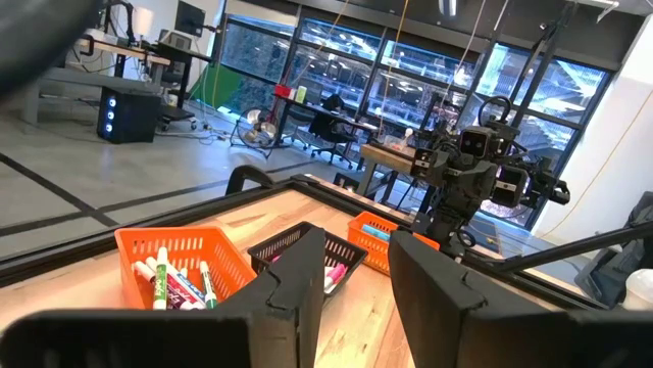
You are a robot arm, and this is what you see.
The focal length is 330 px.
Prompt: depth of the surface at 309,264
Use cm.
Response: 7.8 centimeters

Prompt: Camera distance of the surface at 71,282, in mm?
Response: 324 millimeters

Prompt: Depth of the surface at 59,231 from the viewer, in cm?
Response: 167.5 centimeters

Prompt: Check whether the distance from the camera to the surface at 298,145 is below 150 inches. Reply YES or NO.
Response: NO

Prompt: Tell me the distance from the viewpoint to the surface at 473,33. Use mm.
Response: 3842 millimeters

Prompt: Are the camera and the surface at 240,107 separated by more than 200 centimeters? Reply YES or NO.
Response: YES

